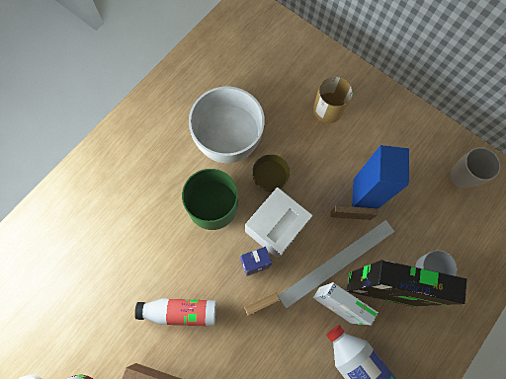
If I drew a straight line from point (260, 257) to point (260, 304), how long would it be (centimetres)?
around 7.9 centimetres

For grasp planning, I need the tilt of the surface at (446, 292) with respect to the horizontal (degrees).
around 0 degrees

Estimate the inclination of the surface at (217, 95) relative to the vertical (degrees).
around 5 degrees

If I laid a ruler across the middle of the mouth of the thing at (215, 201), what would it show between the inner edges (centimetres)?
around 9.6 centimetres

